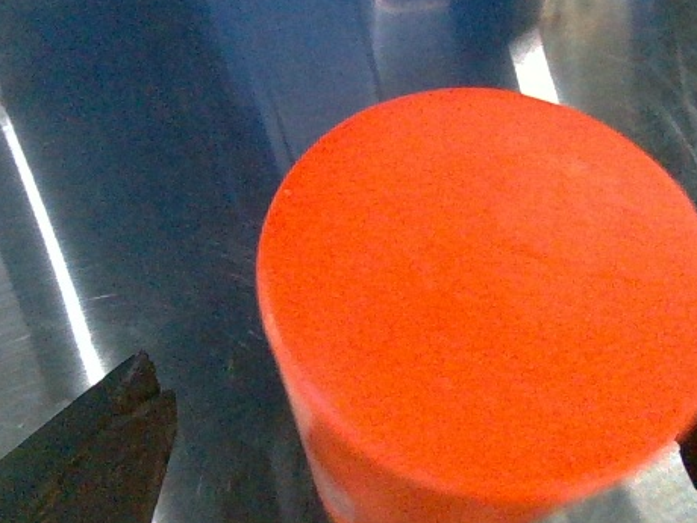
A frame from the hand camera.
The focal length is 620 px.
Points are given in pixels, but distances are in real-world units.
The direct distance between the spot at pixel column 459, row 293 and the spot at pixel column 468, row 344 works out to 0.5 centimetres.
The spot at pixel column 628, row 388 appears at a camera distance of 5.4 centimetres.
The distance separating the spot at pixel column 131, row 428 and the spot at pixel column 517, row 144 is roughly 6.3 centimetres.
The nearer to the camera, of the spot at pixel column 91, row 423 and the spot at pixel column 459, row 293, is the spot at pixel column 459, row 293.
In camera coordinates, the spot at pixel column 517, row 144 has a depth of 6.3 centimetres.
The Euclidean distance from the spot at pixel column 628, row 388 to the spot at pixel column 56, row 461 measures 6.4 centimetres.
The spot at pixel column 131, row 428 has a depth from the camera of 8.5 centimetres.
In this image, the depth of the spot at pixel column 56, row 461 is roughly 7.3 centimetres.
